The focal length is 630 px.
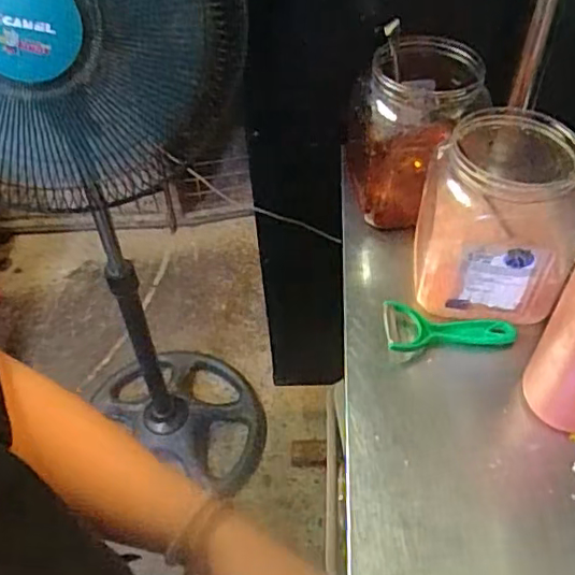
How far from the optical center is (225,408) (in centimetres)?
144.4

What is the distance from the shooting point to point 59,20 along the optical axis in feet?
1.864

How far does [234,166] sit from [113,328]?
1.764ft

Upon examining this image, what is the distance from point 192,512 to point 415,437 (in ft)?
0.812

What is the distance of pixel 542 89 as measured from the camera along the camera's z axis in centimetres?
74.0

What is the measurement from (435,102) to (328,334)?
0.663m

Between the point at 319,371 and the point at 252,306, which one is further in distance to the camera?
the point at 252,306

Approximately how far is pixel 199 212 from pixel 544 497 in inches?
54.80

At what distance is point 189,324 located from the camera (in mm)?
1640

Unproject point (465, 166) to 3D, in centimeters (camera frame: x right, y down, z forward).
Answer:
(15.5, -10.6, 53.6)

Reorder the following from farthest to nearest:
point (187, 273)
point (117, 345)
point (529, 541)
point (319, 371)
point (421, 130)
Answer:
point (187, 273) → point (117, 345) → point (319, 371) → point (421, 130) → point (529, 541)

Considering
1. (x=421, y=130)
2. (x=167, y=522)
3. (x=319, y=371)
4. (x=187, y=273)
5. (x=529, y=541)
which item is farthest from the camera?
(x=187, y=273)

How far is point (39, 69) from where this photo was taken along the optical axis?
589mm

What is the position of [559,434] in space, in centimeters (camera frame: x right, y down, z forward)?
(24.2, 13.1, 55.6)

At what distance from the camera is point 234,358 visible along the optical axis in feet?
5.016

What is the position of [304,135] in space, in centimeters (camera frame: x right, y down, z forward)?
(2.3, -20.6, 84.5)

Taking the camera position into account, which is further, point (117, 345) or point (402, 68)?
point (117, 345)

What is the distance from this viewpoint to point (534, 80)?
0.739m

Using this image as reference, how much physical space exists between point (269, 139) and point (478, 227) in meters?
0.355

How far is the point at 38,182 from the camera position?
678 mm

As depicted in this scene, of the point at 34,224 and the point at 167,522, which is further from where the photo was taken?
the point at 34,224

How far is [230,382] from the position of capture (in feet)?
4.923

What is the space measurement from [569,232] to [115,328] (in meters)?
1.179
